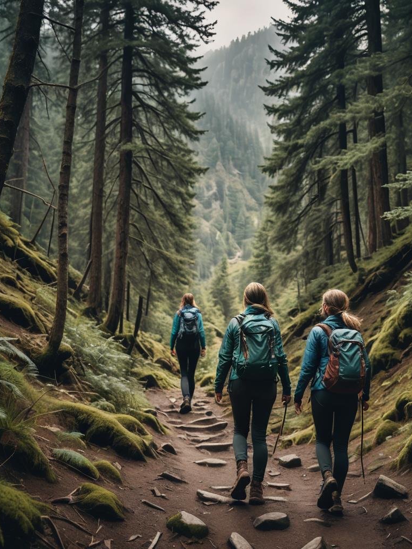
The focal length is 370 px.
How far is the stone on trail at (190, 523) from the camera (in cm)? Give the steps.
Endpoints: (168, 519), (208, 533)
True size ≈ 37.2 cm
Size in pixels = √((208 - 168)² + (533 - 519)²) = 42 px
Depth = focal length · true size / size in pixels = 370 · 37.2 / 42 = 327.7 cm
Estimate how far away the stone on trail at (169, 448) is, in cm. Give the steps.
Endpoints: (161, 447), (176, 452)
True size ≈ 26.2 cm
Size in pixels = √((176 - 161)² + (452 - 447)²) = 16 px
Depth = focal length · true size / size in pixels = 370 · 26.2 / 16 = 605.9 cm
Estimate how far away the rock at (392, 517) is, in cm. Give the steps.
Endpoints: (380, 522), (403, 513)
True size ≈ 21.8 cm
Size in pixels = √((403 - 380)² + (522 - 513)²) = 25 px
Depth = focal length · true size / size in pixels = 370 · 21.8 / 25 = 322.6 cm
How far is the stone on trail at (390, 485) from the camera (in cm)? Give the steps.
Endpoints: (375, 484), (407, 497)
True size ≈ 36.3 cm
Size in pixels = √((407 - 375)² + (497 - 484)²) = 35 px
Depth = focal length · true size / size in pixels = 370 · 36.3 / 35 = 383.7 cm
